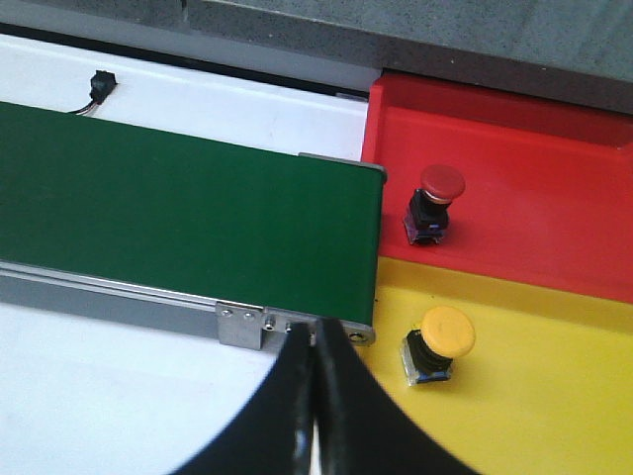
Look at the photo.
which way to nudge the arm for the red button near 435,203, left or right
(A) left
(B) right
B
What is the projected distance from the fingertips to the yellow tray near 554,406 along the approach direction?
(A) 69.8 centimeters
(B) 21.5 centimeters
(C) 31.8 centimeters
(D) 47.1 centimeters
B
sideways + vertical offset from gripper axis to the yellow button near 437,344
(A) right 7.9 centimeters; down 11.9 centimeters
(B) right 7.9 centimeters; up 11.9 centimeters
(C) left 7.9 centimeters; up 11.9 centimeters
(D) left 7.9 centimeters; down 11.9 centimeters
A
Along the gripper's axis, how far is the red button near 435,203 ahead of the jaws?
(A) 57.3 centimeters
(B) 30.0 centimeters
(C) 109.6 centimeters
B
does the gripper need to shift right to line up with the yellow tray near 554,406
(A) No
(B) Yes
B
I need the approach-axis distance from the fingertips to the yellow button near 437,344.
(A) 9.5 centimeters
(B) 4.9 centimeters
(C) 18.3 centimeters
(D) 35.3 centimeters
C
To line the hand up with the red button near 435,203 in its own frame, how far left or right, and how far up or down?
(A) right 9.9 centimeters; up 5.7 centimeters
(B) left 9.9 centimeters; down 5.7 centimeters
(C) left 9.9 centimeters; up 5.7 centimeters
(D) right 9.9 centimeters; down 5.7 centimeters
D
